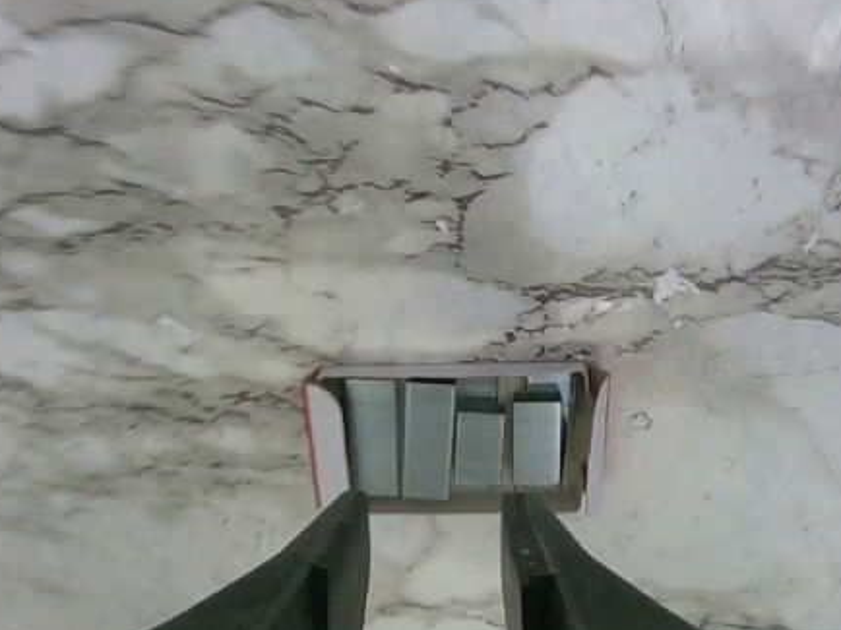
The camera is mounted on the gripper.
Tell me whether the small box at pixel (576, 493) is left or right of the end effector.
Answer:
Right.
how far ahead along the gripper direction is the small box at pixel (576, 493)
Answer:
1.2 inches.
